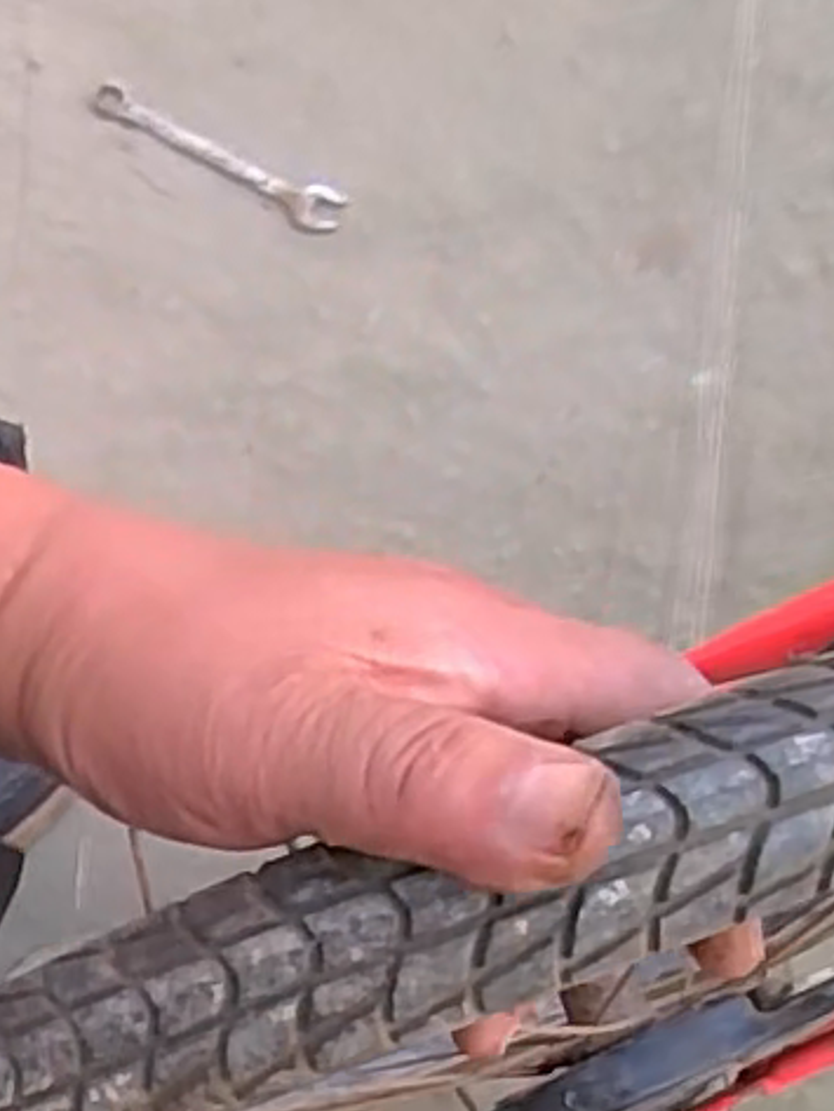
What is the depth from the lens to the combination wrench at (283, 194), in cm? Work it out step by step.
Opposite edges: (89, 101), (341, 222)
Real size across the view ≈ 18.8 cm
Apparent size = sqrt((341 - 89)^2 + (222 - 101)^2) = 280 px
Focal length ≈ 1330 px
Depth = focal length * real size / apparent size = 1330 * 18.8 / 280 = 89.3 cm
